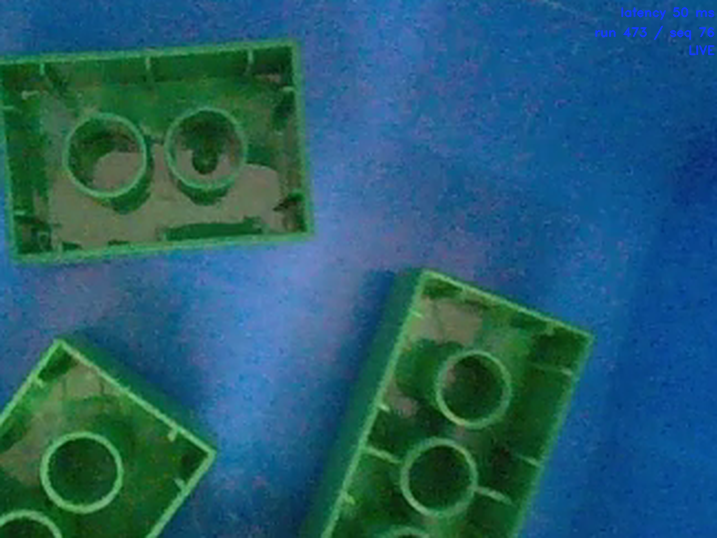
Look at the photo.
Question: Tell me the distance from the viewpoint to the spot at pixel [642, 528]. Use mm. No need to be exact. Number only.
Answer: 148

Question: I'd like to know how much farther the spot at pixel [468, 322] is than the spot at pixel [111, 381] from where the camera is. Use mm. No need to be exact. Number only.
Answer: 25

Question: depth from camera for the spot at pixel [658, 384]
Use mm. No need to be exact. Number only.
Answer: 159

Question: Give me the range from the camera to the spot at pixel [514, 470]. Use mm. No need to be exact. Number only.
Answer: 149

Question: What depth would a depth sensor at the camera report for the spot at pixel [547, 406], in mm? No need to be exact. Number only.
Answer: 149

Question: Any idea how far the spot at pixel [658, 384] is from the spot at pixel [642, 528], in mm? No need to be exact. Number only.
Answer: 26

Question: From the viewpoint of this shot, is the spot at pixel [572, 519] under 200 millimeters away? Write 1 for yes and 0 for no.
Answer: 1

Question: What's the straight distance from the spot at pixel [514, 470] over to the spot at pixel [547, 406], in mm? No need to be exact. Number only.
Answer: 13

